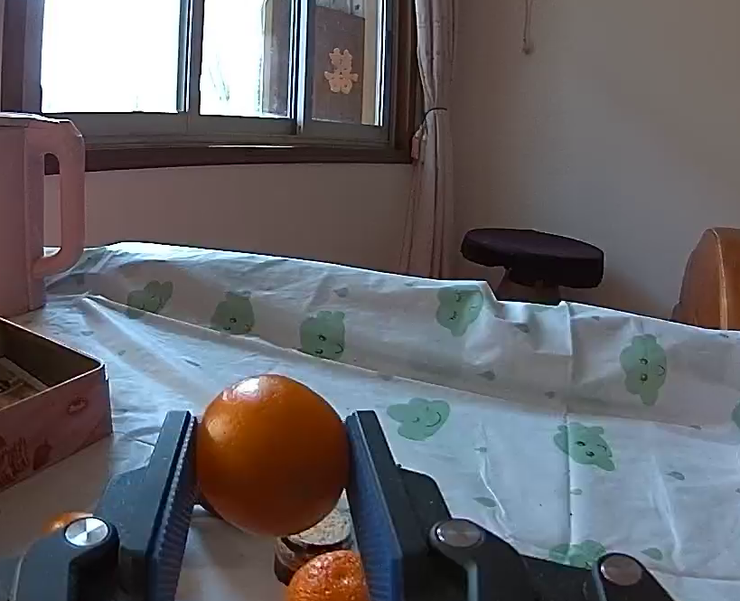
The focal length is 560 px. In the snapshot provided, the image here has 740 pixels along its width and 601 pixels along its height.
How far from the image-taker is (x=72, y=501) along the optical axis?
10.05 inches

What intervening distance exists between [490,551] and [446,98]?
8.331ft

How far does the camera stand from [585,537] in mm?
272

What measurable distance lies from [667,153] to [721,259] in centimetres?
114.5

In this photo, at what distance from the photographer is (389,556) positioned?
2.90 inches

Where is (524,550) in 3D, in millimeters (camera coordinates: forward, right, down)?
(259, 84, 128)

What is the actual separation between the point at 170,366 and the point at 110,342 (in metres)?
0.080

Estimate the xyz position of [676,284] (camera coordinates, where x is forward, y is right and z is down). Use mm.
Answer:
(2228, 1393, -60)

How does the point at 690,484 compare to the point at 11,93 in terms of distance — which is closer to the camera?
the point at 690,484

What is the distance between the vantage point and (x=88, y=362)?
1.078 feet

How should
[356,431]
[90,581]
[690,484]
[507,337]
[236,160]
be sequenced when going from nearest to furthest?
[90,581]
[356,431]
[690,484]
[507,337]
[236,160]

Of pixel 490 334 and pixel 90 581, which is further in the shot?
pixel 490 334

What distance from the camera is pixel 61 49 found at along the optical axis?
118.4cm

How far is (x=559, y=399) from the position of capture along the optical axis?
0.435 meters

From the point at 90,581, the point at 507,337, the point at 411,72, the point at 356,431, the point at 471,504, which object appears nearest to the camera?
the point at 90,581

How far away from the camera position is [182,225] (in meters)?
1.567

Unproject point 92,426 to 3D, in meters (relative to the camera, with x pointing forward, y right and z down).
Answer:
(0.311, -0.171, 0.081)

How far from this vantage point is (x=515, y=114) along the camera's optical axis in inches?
98.54

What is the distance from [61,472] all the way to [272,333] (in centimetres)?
25.5

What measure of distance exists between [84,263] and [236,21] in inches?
56.27

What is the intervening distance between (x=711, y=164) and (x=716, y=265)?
3.612 ft

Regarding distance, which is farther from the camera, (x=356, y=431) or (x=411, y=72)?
(x=411, y=72)

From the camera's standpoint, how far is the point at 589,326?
46.8 cm
